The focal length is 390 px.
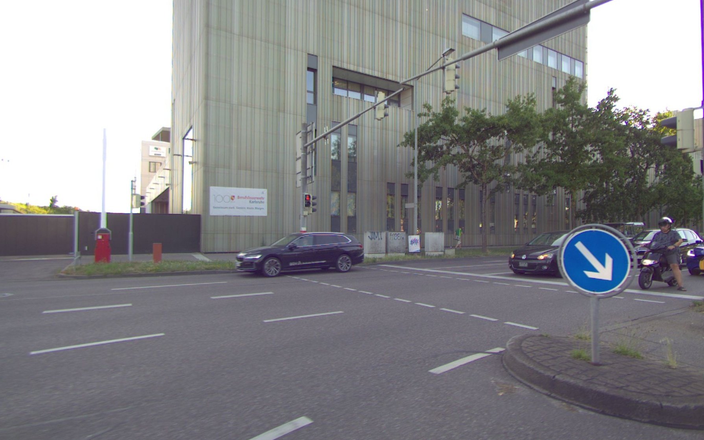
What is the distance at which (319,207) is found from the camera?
25972 mm

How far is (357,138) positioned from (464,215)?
39.4ft

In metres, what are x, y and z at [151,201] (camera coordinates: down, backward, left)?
(-2.85, -61.97, 32.28)

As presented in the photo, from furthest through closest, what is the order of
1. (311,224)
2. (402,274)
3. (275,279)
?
(311,224) > (402,274) > (275,279)

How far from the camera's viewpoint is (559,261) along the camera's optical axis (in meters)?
4.00

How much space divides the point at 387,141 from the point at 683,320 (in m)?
24.2

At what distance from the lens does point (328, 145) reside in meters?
26.4

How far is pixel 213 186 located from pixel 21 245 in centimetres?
920

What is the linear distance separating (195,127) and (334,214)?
1020 cm

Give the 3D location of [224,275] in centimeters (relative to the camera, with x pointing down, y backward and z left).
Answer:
(178, -1282, 423)

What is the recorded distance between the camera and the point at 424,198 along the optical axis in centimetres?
3085

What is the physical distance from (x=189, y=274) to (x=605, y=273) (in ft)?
40.9

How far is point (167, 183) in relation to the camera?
1459 inches

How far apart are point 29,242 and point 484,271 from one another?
68.0ft

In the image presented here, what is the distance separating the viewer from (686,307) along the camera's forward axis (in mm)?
6862

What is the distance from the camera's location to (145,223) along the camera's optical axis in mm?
21033

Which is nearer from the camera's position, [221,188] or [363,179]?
[221,188]

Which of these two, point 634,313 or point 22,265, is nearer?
point 634,313

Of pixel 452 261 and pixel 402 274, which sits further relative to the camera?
pixel 452 261

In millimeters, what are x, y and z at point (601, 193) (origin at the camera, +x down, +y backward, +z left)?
(-2496, -37728, -24232)

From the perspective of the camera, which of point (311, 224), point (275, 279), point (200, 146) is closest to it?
point (275, 279)

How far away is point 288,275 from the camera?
41.3ft

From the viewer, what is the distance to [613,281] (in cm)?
361
